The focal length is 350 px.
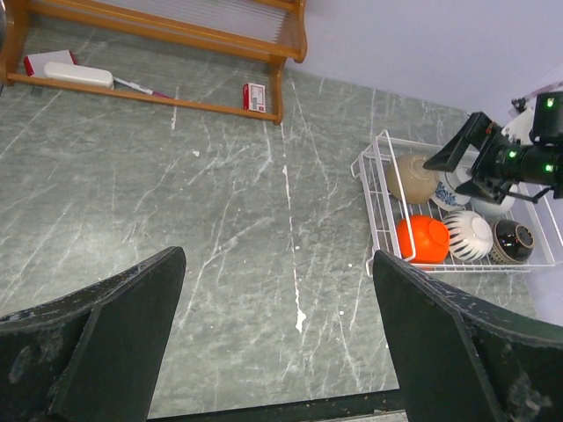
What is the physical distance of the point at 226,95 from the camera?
2.388 feet

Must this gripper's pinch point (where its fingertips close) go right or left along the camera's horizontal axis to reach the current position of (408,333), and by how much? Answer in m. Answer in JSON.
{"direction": "right", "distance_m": 0.039}

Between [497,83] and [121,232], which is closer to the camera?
[121,232]

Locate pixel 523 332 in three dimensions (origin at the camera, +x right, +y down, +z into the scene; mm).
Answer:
(45, 22, 63)

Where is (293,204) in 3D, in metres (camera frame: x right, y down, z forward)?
(0.025, -0.017, 0.680)

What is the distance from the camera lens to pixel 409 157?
0.696 meters

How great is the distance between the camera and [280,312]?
58.6cm

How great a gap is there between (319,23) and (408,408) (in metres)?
0.767

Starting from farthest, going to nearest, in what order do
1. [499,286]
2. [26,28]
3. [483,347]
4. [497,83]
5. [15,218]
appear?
[497,83], [499,286], [26,28], [15,218], [483,347]

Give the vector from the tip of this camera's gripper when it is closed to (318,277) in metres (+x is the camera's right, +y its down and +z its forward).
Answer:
(0.070, 0.100, 0.487)

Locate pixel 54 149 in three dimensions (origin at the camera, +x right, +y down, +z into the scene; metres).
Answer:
(-0.373, -0.106, 0.563)

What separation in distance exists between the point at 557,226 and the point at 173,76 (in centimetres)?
93.1

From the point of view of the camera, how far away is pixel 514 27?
743mm

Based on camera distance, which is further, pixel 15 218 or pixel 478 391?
pixel 15 218

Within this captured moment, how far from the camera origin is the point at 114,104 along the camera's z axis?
63.2 cm

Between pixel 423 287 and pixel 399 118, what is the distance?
34.76 inches

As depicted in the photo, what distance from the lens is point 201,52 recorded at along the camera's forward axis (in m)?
0.750

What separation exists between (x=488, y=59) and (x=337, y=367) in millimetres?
793

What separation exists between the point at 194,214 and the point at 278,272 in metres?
0.179

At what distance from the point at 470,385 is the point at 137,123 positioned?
670 mm

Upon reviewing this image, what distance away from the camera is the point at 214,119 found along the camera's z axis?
0.695 m

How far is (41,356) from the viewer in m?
0.064

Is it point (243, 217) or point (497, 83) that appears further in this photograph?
point (497, 83)

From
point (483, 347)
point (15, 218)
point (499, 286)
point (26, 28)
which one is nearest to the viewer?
point (483, 347)

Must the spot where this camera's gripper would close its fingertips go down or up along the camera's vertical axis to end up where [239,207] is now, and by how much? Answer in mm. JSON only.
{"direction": "up", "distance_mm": 29}

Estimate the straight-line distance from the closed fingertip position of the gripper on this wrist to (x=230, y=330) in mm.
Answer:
440

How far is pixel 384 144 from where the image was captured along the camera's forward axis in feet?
2.752
